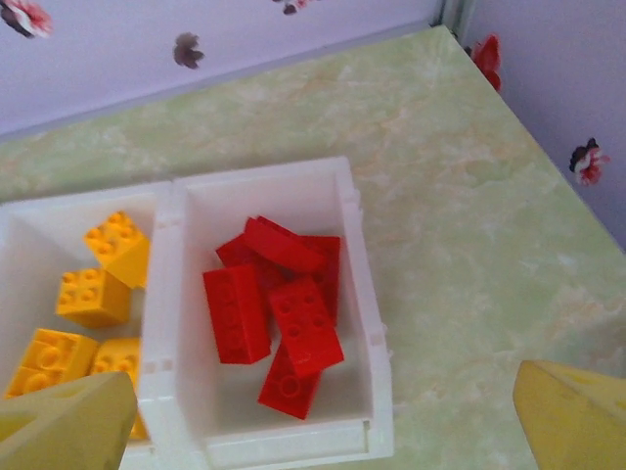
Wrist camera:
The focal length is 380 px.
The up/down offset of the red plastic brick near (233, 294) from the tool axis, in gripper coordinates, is 2.7 inches down.
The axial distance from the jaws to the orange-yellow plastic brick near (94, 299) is 5.9 inches.
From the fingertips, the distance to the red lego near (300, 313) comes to 5.9 inches.
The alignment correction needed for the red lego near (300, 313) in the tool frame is 0.5 inches to the left and 2.9 inches down.
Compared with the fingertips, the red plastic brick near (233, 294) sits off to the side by 2.2 inches to the left.
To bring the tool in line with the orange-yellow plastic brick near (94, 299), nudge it left.
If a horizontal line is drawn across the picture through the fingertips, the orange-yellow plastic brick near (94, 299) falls above it.
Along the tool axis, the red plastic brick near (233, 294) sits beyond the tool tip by 5.7 inches.
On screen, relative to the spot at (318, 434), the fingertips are higher.
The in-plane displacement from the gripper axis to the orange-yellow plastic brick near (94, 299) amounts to 6.1 inches to the left and 3.0 inches down.
